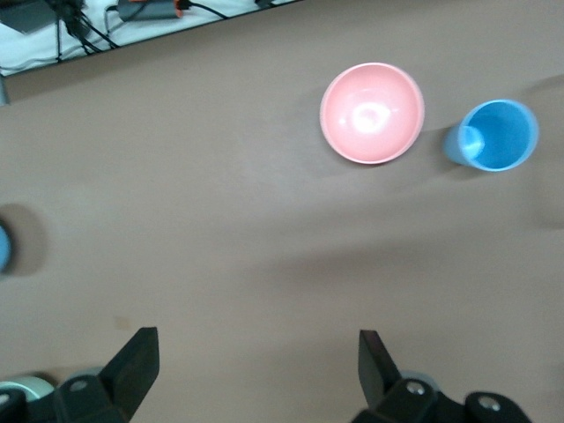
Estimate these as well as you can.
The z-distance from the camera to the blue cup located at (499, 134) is 456 mm.
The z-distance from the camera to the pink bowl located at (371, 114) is 506 mm.
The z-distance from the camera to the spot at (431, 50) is 499 mm.
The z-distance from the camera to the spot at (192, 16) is 537 mm.
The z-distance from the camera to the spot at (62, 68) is 573 mm.
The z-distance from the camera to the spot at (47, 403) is 101 mm.
